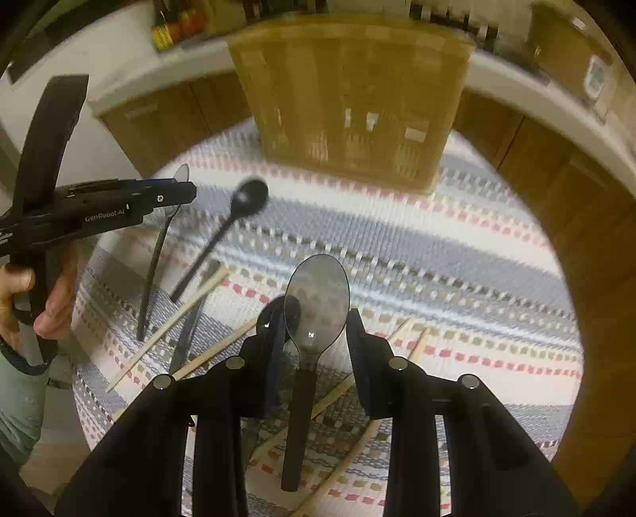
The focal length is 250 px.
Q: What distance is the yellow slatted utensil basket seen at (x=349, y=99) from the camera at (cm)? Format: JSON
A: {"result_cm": 15.2}
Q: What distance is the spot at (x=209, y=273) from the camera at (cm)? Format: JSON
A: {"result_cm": 20.6}
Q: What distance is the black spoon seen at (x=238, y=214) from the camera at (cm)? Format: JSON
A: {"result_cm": 22.2}
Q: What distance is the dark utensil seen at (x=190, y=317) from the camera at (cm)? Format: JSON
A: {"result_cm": 18.8}
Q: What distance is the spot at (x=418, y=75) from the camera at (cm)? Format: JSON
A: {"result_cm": 11.3}
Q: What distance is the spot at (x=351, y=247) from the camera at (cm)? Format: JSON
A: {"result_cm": 20.1}
